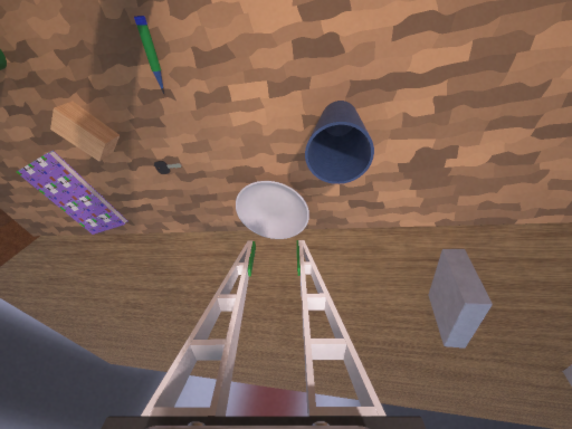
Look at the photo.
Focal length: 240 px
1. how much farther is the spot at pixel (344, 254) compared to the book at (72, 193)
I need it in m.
1.114 m
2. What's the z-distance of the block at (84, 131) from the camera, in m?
0.382 m
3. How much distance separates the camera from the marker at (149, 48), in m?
0.310 m
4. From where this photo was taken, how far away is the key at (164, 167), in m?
0.441 m
